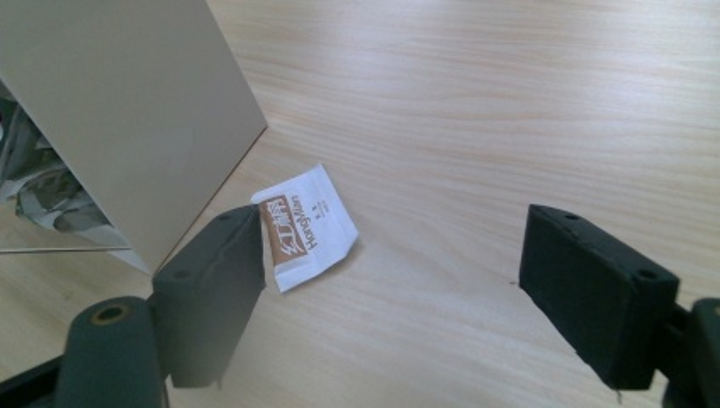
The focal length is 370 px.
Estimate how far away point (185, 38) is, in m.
0.191
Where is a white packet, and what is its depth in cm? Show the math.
Location: (308, 223)
Edge pixels: (271, 241), (342, 206)
Apparent size = √((342 - 271)² + (241 - 206)²) = 79 px
Actual size ≈ 4.6 cm
Distance from the camera = focal length · actual size / apparent size = 370 · 4.6 / 79 = 21.5 cm
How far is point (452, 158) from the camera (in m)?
0.224
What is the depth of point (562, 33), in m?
0.269
